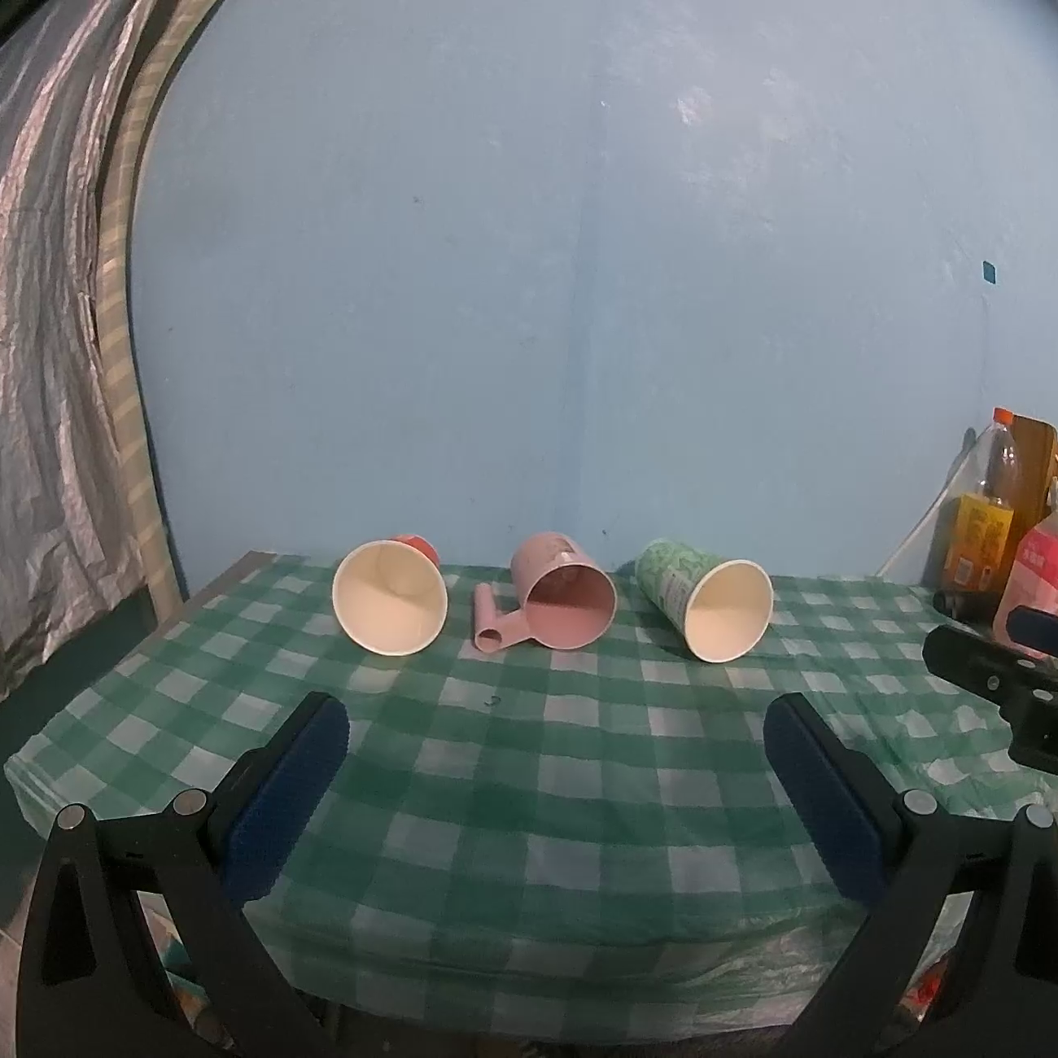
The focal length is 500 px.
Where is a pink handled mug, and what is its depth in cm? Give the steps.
Pixel: (567, 596)
Opposite edges: (474, 594), (614, 588)
Size in the image = sqrt((614 - 474)**2 + (594 - 588)**2) = 140 px
Actual size ~ 12.3 cm
Depth = focal length * actual size / size in the image = 500 * 12.3 / 140 = 43.9 cm
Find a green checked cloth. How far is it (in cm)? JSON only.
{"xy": [545, 842], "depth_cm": 21.6}
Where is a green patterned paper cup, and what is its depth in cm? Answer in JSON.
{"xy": [717, 601], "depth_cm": 43.0}
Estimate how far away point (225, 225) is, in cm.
38.5
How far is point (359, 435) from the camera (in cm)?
48.2
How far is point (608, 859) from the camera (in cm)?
20.8
